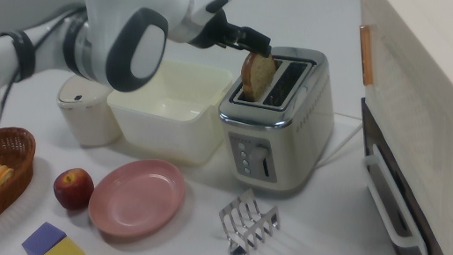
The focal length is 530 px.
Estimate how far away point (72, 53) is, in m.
0.704
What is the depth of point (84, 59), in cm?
68.9
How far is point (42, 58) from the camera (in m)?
0.714
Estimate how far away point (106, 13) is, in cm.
65.4
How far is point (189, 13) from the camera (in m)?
0.733
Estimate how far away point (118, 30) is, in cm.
65.9
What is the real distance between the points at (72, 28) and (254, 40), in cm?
27.7
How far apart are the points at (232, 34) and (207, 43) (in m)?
0.045
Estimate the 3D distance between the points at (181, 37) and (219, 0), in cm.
7.7
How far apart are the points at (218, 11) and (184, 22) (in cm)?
8.4
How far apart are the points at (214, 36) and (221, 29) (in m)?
0.016
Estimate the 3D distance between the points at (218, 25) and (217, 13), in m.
0.018
